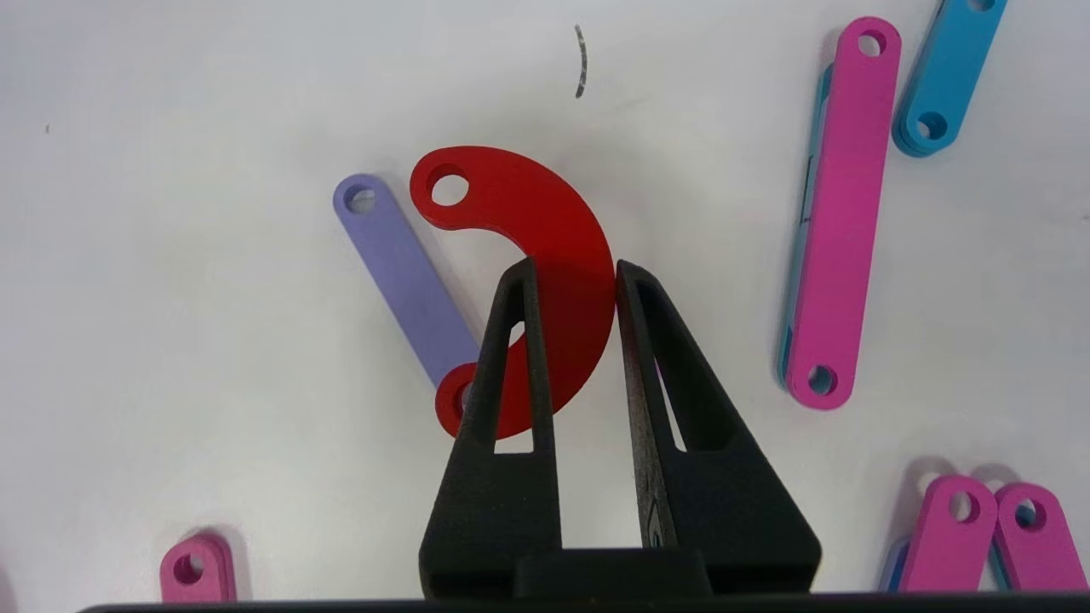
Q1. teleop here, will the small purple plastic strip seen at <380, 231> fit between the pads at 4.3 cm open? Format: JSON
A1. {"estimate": true}

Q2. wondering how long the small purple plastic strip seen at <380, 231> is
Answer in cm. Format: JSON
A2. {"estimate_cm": 7.2}

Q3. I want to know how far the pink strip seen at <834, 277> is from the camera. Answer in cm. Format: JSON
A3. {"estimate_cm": 17.3}

